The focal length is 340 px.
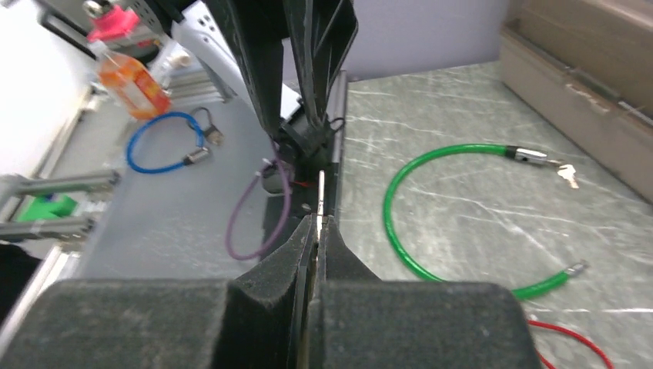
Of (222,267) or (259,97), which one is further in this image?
(222,267)

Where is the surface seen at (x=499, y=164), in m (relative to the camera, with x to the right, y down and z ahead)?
(0.274, -0.031, 0.546)

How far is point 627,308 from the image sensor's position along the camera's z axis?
390 millimetres

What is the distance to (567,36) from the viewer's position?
1.534ft

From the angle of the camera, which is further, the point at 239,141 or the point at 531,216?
the point at 239,141

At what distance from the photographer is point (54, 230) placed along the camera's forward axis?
2.218 ft

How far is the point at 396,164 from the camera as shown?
1.951ft

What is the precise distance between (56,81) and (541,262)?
320.1 centimetres

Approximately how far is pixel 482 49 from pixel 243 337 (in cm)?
80.6

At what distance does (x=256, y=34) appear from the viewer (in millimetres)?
192

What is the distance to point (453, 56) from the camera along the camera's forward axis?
72.7 centimetres

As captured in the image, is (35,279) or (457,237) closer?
(457,237)

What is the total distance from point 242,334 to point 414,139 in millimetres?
610

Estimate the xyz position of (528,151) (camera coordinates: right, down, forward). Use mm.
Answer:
(310, -49, 525)

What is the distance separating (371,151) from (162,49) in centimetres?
87.9

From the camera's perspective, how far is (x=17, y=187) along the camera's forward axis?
0.775m

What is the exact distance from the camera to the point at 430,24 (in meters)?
0.674
